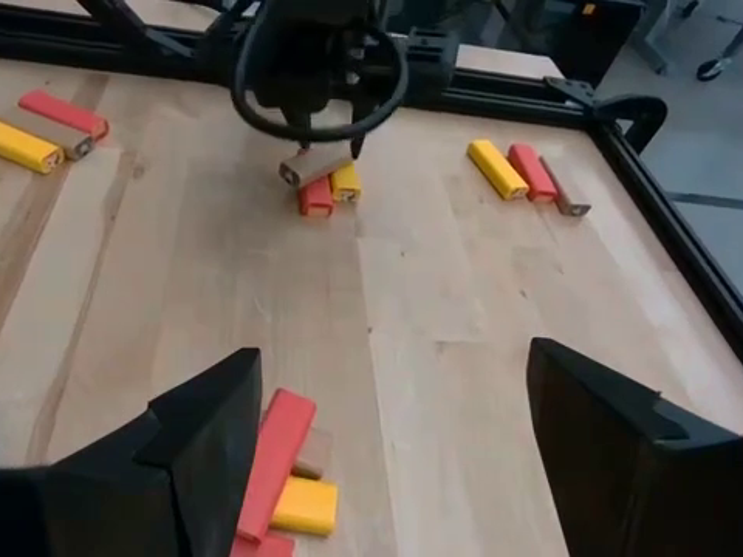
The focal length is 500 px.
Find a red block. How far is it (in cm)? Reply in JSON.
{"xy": [525, 161], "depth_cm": 49.7}
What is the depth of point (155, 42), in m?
0.49
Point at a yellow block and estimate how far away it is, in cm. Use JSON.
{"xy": [308, 500], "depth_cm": 25.5}
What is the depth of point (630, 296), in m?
0.41
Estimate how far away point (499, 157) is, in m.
0.49
